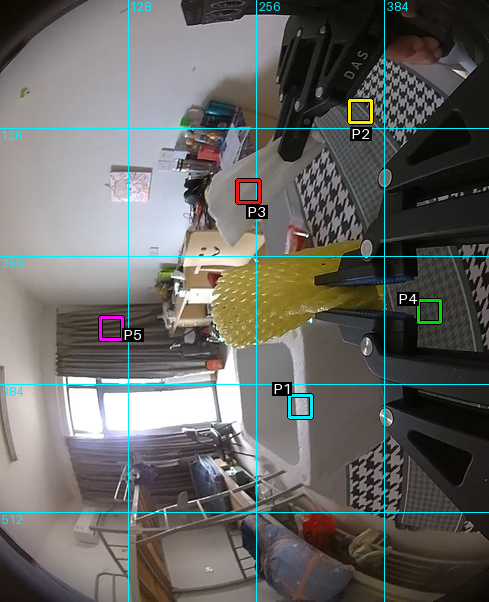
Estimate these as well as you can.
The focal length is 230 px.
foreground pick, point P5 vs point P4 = point P4
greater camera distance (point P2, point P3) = point P2
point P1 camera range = 0.20 m
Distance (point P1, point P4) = 0.19 m
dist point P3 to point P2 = 0.33 m
